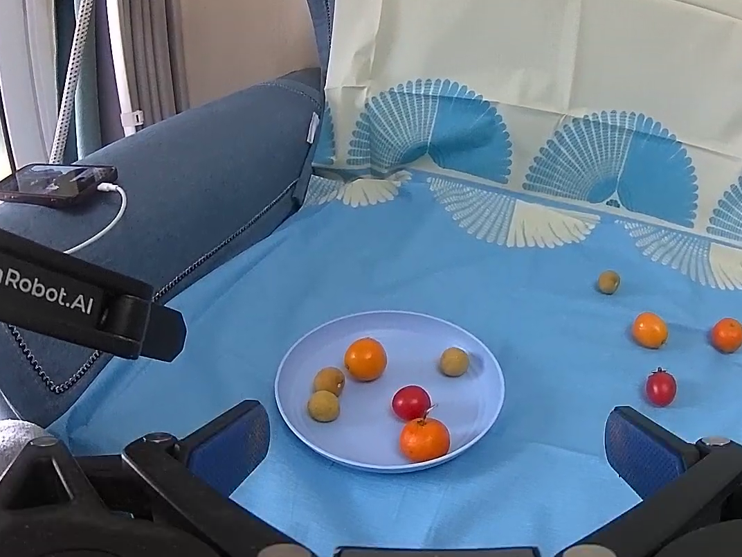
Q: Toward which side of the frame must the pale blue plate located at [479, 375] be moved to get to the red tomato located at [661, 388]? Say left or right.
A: right
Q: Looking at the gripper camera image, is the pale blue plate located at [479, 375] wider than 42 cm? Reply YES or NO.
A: NO
